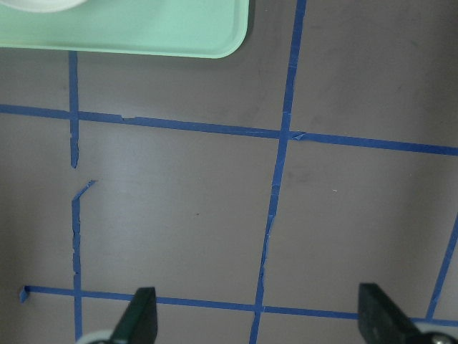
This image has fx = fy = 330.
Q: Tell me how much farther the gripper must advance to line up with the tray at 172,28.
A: 8.3in in the pointing direction.
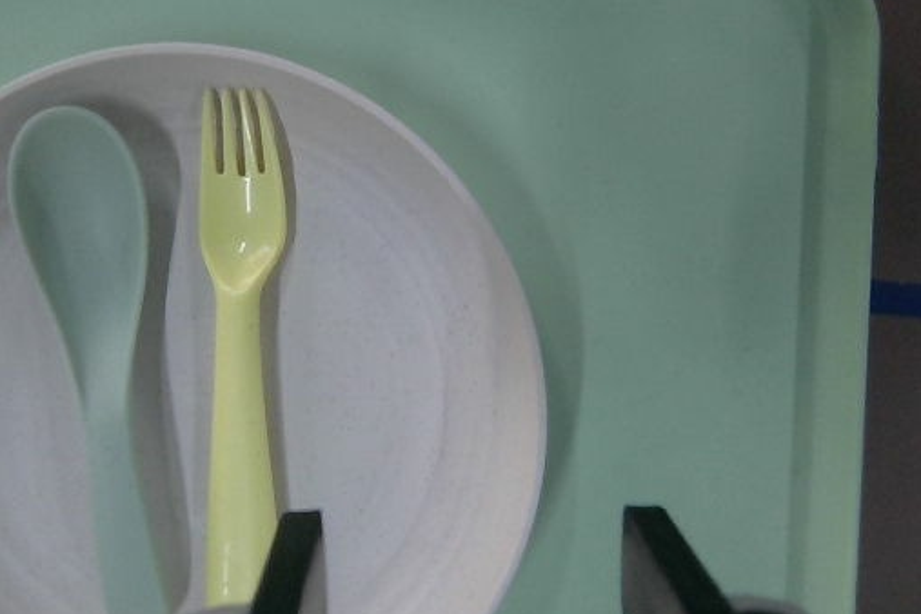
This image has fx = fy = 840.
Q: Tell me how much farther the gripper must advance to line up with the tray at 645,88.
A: 3.9in in the pointing direction.
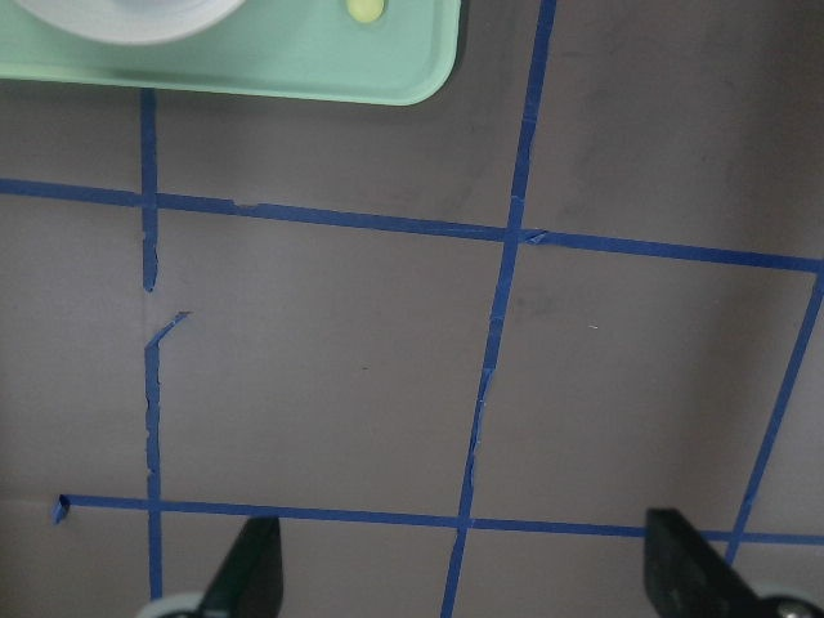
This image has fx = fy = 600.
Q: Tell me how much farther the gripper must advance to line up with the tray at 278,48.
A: 8.8in in the pointing direction.
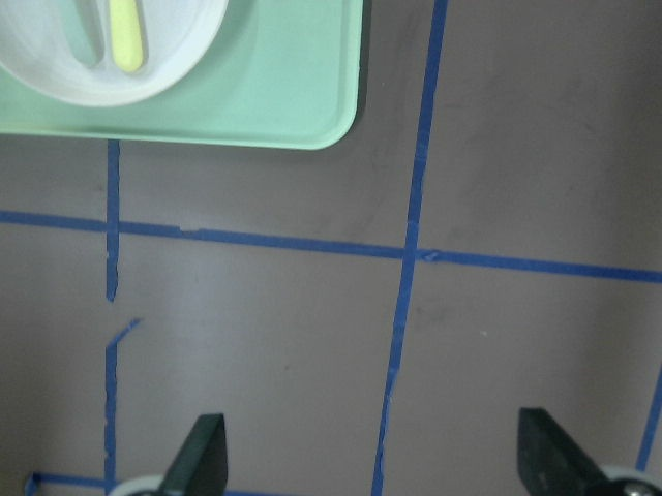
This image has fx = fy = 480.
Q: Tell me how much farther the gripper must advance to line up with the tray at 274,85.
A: 8.7in in the pointing direction.
